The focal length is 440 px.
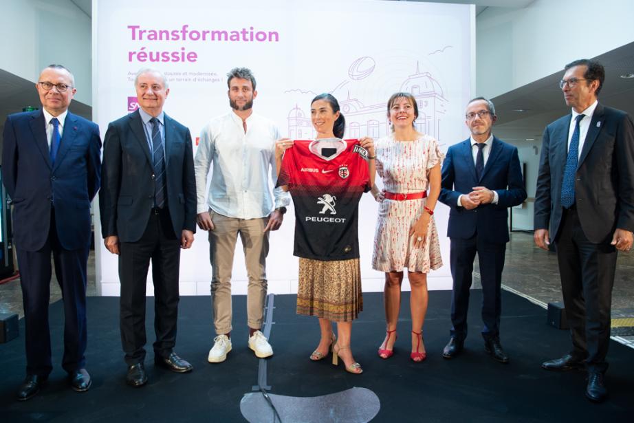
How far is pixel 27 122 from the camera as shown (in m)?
2.41

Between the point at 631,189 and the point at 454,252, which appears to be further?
the point at 454,252

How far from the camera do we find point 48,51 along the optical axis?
20.0 feet

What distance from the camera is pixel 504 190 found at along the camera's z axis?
281 cm

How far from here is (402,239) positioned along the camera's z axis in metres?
2.76

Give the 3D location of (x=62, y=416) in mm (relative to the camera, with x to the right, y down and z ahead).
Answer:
(-1258, 1015, 2156)

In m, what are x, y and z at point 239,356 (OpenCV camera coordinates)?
(-0.52, 0.98, 2.95)

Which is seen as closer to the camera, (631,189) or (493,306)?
(631,189)

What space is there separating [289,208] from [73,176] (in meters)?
2.44

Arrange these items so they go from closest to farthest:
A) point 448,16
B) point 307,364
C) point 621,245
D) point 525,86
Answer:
point 621,245 → point 307,364 → point 448,16 → point 525,86

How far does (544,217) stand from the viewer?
108 inches

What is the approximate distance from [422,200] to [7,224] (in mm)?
5719

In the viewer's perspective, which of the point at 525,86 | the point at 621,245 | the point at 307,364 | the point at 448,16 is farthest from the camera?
the point at 525,86

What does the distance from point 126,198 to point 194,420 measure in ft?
4.10

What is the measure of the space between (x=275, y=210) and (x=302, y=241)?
0.39m

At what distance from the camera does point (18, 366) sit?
2770 millimetres

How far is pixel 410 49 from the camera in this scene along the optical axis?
476cm

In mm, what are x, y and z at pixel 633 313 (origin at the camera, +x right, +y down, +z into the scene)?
(2673, 859, 3676)

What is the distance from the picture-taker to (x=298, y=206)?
2.67m

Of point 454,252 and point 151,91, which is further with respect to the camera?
point 454,252

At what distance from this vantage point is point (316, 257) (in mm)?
2619

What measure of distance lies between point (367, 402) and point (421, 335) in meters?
0.77

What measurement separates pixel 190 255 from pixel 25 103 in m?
5.70
